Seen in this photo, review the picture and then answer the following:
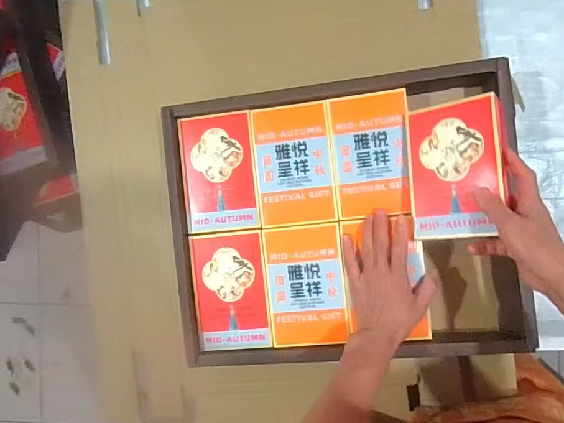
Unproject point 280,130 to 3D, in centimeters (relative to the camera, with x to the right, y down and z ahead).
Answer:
(-0.2, -10.2, 51.8)

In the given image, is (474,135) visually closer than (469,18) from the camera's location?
Yes

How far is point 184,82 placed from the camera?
0.61 meters

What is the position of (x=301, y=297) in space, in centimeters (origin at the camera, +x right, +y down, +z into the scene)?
(2.5, 10.8, 51.4)

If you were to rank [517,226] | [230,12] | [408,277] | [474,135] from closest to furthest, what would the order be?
[517,226] → [474,135] → [408,277] → [230,12]

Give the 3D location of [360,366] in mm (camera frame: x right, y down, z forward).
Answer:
(81, 160, 418)

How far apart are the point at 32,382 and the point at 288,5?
1.52 metres

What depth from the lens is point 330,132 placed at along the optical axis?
19.88 inches

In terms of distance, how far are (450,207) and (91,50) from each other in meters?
0.56

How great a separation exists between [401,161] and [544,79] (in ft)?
0.75

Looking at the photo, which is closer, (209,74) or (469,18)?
(469,18)

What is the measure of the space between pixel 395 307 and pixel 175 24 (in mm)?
499

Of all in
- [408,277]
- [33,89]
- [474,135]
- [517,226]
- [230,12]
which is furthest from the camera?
[33,89]

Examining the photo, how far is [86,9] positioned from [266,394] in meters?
0.64

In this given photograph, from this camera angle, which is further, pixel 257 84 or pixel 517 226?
pixel 257 84

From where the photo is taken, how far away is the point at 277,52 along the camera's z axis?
594mm

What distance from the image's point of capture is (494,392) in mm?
522

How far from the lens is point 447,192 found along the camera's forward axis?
0.44 meters

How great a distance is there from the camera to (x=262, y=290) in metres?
0.53

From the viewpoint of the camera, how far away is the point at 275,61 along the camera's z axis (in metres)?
0.60

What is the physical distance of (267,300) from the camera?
1.716 ft

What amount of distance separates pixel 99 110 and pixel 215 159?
218 millimetres

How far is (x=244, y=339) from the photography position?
53.1 centimetres
